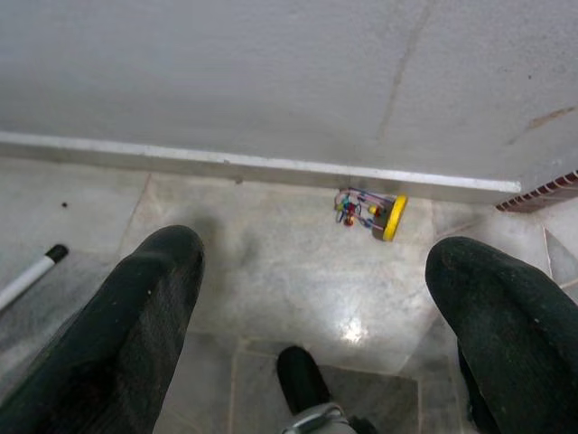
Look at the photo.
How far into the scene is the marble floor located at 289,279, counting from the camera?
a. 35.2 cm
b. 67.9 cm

b. 67.9 cm

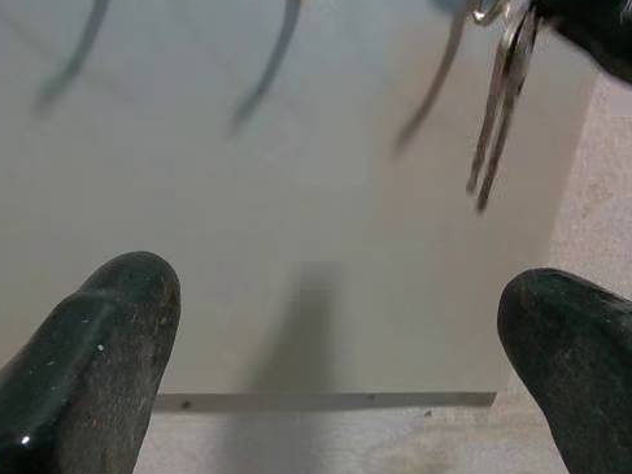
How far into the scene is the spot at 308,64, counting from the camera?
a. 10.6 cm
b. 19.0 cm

b. 19.0 cm

